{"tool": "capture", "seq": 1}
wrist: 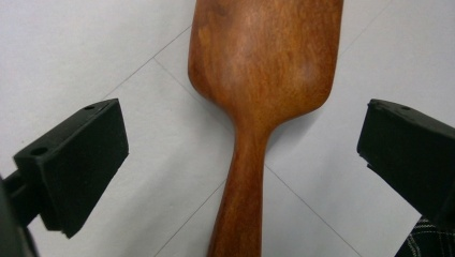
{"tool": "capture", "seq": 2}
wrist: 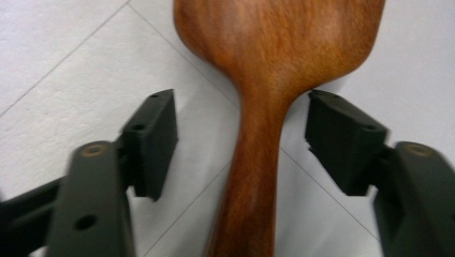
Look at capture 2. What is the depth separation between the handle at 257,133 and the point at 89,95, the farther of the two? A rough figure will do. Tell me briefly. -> Roughly 1 in.
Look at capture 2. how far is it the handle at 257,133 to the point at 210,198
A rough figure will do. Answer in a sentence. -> I get 2 in.
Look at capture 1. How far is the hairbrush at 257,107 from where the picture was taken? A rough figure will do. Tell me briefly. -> Around 4 in.
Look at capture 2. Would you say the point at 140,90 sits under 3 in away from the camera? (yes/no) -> No
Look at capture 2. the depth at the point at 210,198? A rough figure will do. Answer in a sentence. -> It's 4 in away.
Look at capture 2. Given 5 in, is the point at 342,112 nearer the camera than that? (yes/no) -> Yes
